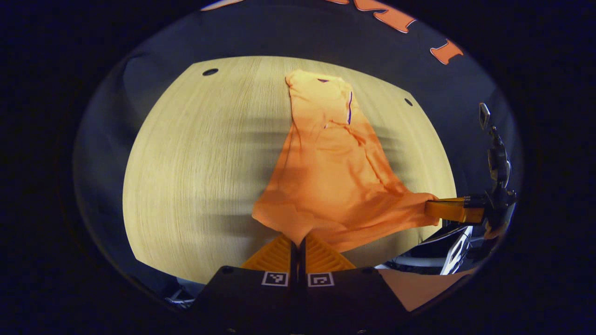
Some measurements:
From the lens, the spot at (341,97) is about 37.0 cm away.
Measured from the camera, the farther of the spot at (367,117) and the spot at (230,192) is the spot at (367,117).
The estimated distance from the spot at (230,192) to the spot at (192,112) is 25.8 cm.
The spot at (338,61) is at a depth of 46.7 cm.
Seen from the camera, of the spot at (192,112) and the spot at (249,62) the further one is the spot at (249,62).
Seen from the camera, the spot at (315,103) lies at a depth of 33.8 cm.
